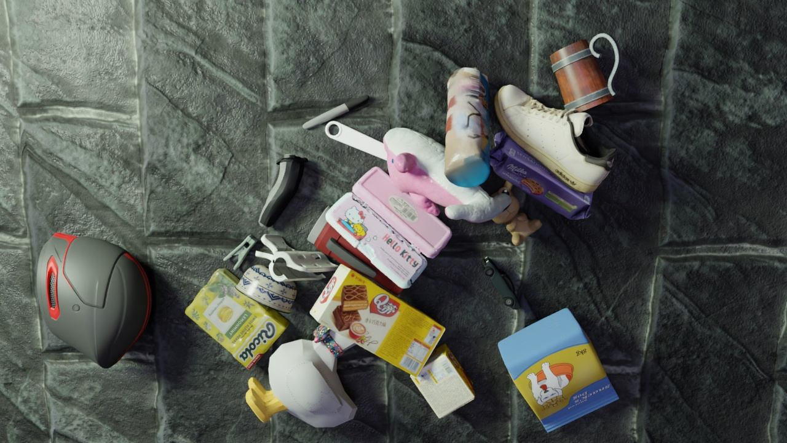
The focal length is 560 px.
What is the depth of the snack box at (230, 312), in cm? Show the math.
Opposite edges: (201, 288), (270, 346)
True size parallel to the image plane ~ 18.0 cm
Apparent size = sqrt((270 - 201)**2 + (346 - 288)**2) = 90 px
Distance = focal length * true size / apparent size = 560 * 18.0 / 90 = 112.0 cm
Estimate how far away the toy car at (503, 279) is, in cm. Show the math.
Opposite edges: (485, 257), (518, 309)
True size parallel to the image plane ~ 11.6 cm
Apparent size = sqrt((518 - 485)**2 + (309 - 257)**2) = 62 px
Distance = focal length * true size / apparent size = 560 * 11.6 / 62 = 104.8 cm
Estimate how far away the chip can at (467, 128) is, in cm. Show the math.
Opposite edges: (467, 67), (467, 187)
True size parallel to the image plane ~ 20.0 cm
Apparent size = 187 - 67 = 120 px
Distance = focal length * true size / apparent size = 560 * 20.0 / 120 = 93.3 cm
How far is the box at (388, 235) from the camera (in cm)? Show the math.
Opposite edges: (344, 194), (425, 267)
True size parallel to the image plane ~ 19.8 cm
Apparent size = sqrt((425 - 344)**2 + (267 - 194)**2) = 109 px
Distance = focal length * true size / apparent size = 560 * 19.8 / 109 = 101.7 cm
